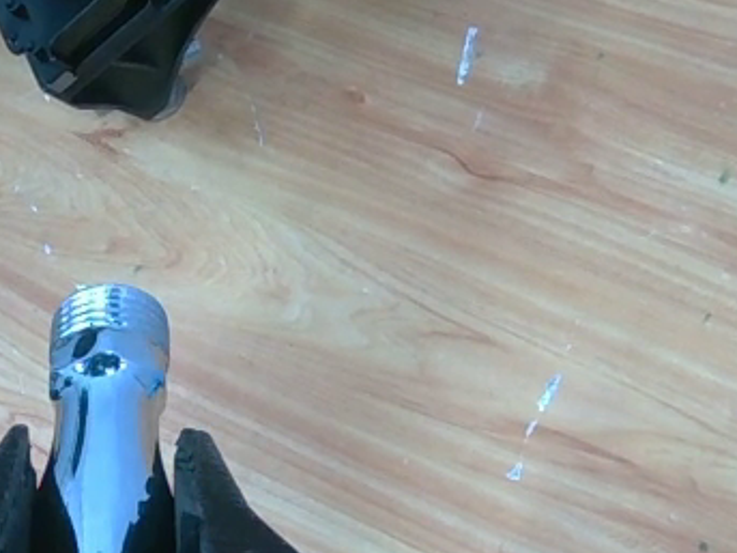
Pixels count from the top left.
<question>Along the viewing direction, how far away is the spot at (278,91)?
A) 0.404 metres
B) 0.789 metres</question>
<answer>A</answer>
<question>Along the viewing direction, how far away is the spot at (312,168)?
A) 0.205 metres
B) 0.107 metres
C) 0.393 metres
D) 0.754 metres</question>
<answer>C</answer>
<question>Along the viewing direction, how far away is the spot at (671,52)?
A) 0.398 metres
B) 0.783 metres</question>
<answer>A</answer>
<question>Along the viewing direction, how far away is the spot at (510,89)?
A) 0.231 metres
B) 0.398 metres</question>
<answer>B</answer>
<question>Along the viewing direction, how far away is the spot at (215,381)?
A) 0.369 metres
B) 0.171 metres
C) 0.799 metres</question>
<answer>A</answer>
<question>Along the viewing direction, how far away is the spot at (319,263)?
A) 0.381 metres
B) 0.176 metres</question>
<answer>A</answer>
